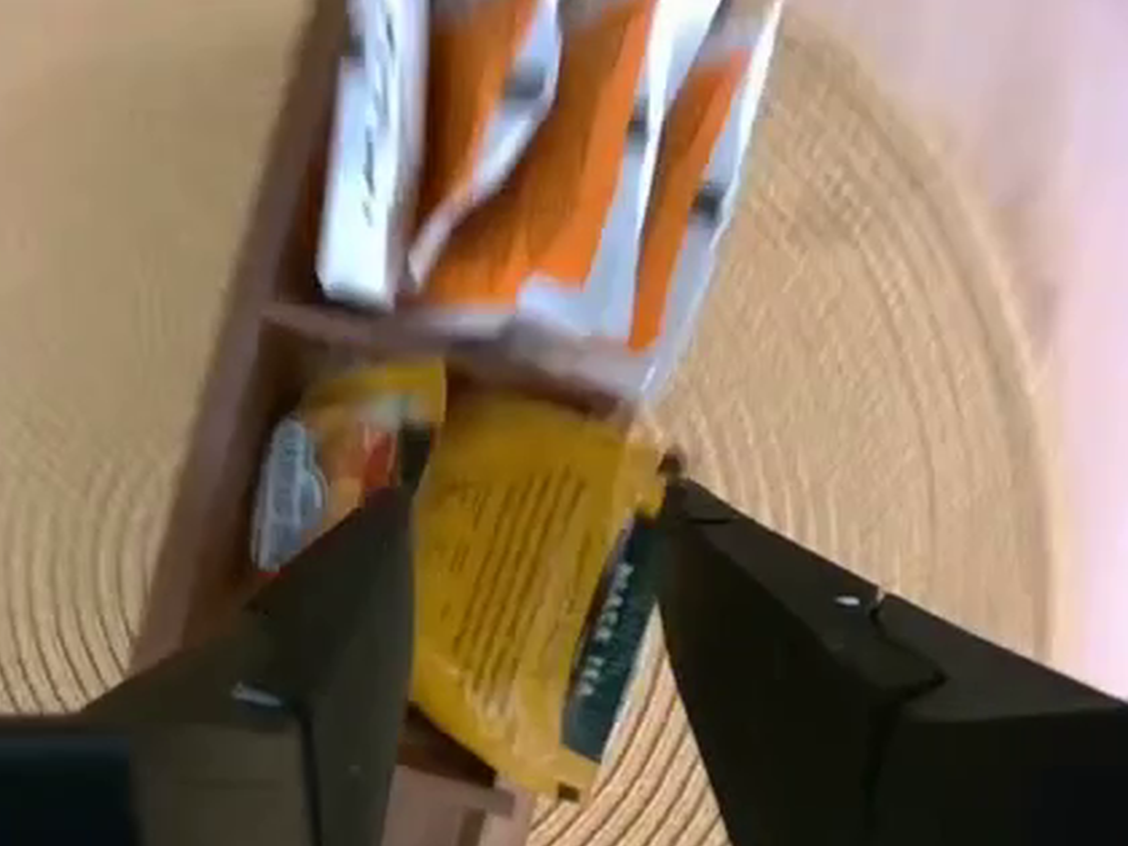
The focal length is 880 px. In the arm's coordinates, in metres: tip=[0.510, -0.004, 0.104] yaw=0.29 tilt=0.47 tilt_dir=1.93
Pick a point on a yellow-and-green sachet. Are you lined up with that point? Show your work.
Yellow-and-green sachet: at (541, 592)
Spot straight below the gripper: (539, 518)
Gap right in the image ≈ 0.000 m
Gap up in the image ≈ -0.013 m
Image right, in the arm's axes = (cos(yaw), sin(yaw)) = (cos(0.29), sin(0.29)) = (0.958, 0.286)
Image up, in the arm's axes = (-sin(yaw), cos(yaw)) = (-0.286, 0.958)
Move = gap right × image right + gap up × image up = 0.000 × (0.958, 0.286) + (-0.013) × (-0.286, 0.958) = (0.004, -0.012) m
Target = tip + move = (0.510, -0.004) + (0.004, -0.012) = (0.514, -0.016) m
Distance to move = √(0.004² + (-0.012)²) = 0.013 m
Lined up (within 0.02 m)? 0.013 < 0.02, so yes
